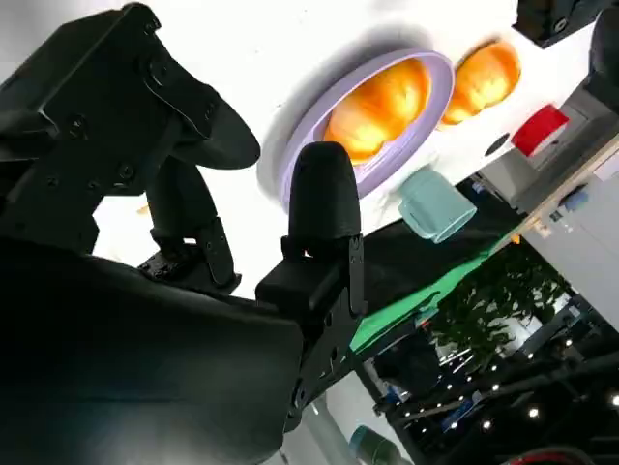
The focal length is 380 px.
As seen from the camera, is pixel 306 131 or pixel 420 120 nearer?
pixel 306 131

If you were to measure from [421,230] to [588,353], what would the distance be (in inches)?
215.23

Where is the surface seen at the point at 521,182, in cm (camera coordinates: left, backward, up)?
(-106.3, -188.7, 26.9)

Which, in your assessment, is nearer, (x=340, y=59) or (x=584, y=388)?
(x=340, y=59)

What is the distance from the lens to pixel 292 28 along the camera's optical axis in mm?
220

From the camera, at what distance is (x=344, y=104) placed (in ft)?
0.925

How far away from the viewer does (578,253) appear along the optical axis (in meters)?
2.193

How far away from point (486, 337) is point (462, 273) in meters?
3.253

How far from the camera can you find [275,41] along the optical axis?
220 mm

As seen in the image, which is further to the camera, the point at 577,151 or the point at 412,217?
the point at 577,151

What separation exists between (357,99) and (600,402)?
19.280 ft

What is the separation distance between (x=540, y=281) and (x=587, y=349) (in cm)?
184.3

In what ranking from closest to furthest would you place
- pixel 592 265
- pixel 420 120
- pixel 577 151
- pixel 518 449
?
pixel 420 120
pixel 577 151
pixel 592 265
pixel 518 449

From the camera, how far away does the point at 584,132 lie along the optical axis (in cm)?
168.0

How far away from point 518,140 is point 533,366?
538.8cm

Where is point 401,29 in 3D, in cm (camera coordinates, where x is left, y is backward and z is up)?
(-6.9, -28.1, 15.4)

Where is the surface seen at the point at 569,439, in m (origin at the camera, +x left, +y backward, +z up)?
(-3.263, -4.719, -2.558)

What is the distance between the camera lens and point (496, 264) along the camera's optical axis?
3.863 meters

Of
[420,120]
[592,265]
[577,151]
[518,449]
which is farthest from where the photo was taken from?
[518,449]

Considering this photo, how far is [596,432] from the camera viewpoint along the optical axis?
4540 mm

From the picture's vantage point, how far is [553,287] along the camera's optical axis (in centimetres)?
373.2

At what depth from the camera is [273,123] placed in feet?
0.913

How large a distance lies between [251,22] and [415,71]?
0.447ft
